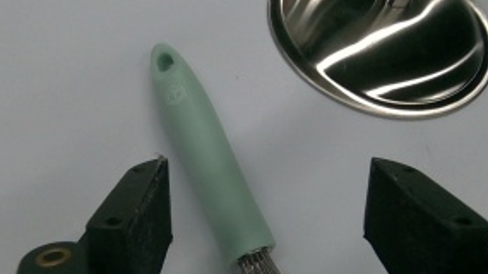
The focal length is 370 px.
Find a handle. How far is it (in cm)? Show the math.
Position in the image: (196, 131)
Opposite edges: (182, 160), (226, 140)
Size in pixels = √((226 − 182)² + (160 − 140)²) = 48 px
Actual size ≈ 2.2 cm
Depth = focal length × actual size ÷ size in pixels = 370 × 2.2 ÷ 48 = 17.0 cm
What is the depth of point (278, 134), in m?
0.200
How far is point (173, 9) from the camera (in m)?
0.232
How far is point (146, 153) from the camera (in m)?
0.189
